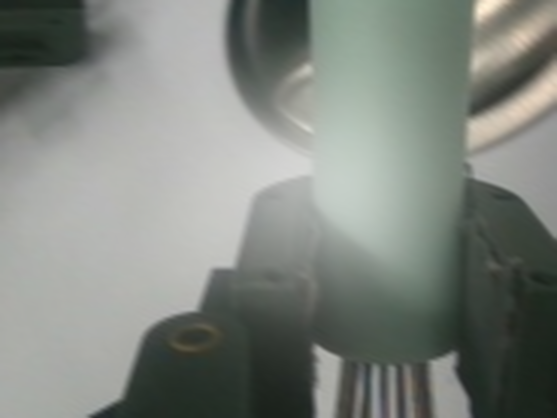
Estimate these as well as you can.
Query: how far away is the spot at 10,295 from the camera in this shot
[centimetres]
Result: 26.3
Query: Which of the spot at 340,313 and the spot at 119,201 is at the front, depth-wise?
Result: spot at 340,313
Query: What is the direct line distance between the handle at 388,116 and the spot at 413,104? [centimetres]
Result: 0.4
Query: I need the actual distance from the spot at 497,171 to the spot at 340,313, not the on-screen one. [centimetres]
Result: 11.5
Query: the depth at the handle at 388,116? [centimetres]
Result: 8.6
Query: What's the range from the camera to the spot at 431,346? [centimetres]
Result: 9.4
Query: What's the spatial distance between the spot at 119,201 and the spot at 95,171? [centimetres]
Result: 2.1
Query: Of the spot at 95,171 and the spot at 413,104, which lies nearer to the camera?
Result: spot at 413,104
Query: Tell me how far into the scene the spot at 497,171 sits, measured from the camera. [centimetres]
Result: 19.2
